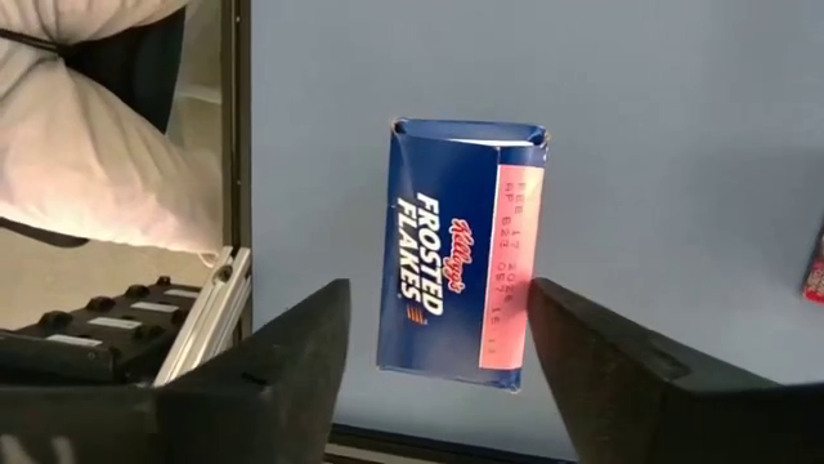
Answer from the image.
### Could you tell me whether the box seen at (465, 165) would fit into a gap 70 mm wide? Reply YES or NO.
YES

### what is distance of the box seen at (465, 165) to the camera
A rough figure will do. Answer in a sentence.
The camera is separated from the box seen at (465, 165) by 106 mm.

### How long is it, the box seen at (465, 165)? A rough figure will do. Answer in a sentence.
At full length, the box seen at (465, 165) measures close to 70 mm.

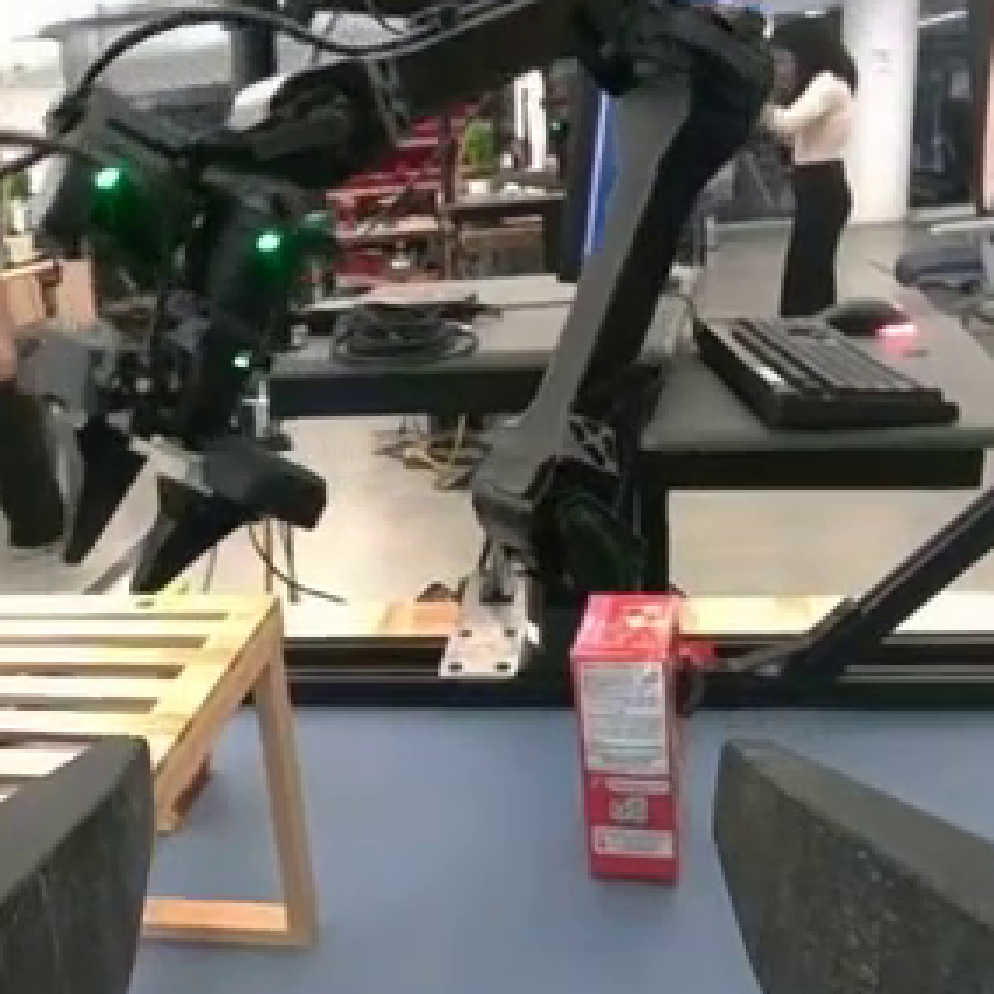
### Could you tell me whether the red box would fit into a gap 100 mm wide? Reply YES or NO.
YES

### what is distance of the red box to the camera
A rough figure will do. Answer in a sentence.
The camera is separated from the red box by 500 mm.

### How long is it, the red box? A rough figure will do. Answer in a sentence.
At full length, the red box measures close to 132 mm.

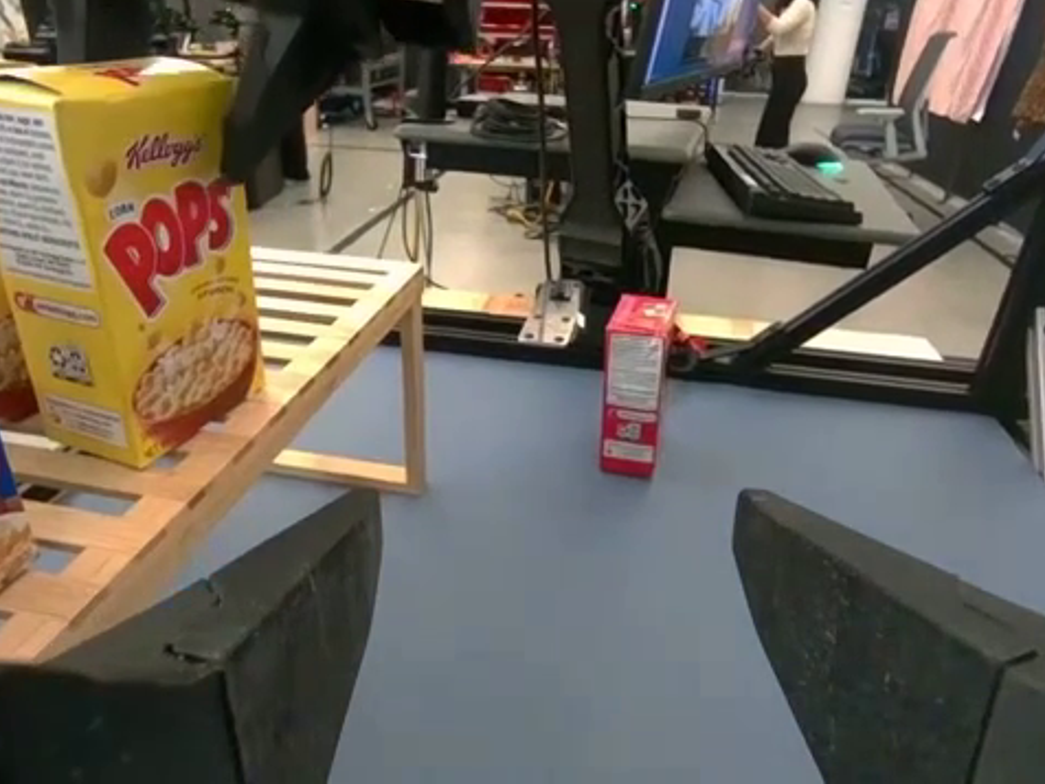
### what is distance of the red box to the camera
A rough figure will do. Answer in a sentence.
The camera is separated from the red box by 501 mm.

